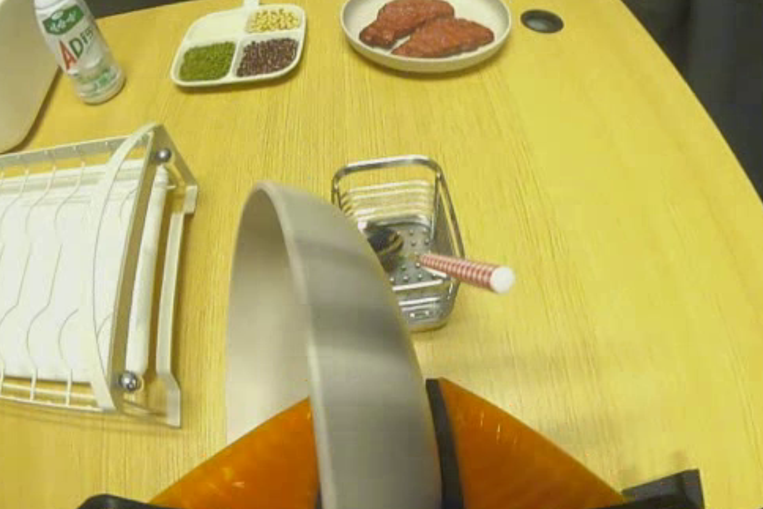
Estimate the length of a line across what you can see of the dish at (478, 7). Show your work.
Actual span ≈ 20.3 cm
Edges: (342, 23), (511, 23)
Span in pixels = 511 - 342 = 169 px
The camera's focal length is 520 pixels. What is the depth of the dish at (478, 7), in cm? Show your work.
Distance = focal length * actual span / span in pixels = 520 * 20.3 / 169 = 62.5 cm
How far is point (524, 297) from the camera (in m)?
0.368
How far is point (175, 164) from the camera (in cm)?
41.9
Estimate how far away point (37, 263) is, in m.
0.392
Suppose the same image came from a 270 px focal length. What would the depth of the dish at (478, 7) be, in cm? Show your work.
Distance = focal length * actual span / span in pixels = 270 * 20.3 / 169 = 32.4 cm
